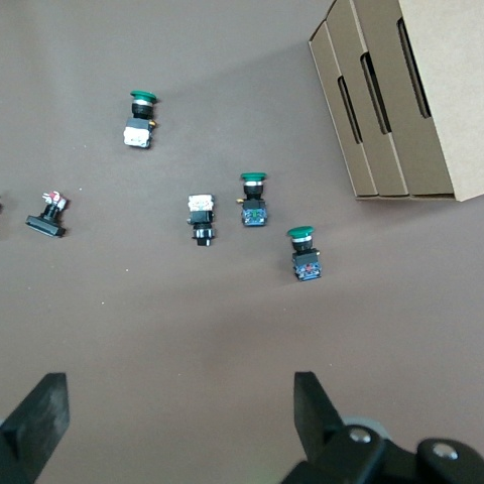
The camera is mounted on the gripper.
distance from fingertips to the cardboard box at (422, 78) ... 328 millimeters.
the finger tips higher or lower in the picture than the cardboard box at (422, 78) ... Lower.
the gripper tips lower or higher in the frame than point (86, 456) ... Higher.
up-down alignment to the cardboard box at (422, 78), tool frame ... 181 millimeters up.
